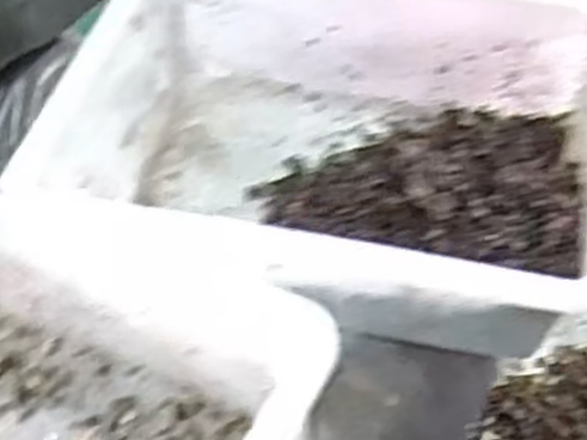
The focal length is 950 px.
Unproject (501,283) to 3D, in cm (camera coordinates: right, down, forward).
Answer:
(11.9, 3.7, 53.7)

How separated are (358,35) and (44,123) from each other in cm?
26.2

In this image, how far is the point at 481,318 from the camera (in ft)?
1.86

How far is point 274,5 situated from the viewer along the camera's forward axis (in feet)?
2.46

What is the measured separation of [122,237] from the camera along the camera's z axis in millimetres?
576

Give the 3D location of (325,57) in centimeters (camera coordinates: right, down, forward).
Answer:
(2.6, -13.0, 76.4)

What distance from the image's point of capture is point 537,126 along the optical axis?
725 mm

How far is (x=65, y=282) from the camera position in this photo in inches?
23.50

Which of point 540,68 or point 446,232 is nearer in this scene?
point 446,232

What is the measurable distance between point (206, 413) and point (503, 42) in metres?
0.35

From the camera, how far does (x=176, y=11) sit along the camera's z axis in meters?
0.76

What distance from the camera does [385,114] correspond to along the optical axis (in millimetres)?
753

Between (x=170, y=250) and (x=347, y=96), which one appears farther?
(x=347, y=96)

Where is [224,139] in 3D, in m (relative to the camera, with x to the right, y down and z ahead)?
(-0.053, -0.063, 0.746)

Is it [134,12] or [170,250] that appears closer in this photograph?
[170,250]

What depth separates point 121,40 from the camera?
2.242 feet

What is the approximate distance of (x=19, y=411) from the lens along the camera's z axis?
24.57 inches

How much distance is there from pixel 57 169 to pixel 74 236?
57 millimetres

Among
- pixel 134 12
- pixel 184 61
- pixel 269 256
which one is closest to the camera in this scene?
pixel 269 256

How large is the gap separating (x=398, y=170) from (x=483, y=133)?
4.11 inches

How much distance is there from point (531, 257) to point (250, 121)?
0.28 meters

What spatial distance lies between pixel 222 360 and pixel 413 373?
13.9 cm

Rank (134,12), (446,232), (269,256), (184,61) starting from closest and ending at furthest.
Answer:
(269,256)
(446,232)
(134,12)
(184,61)
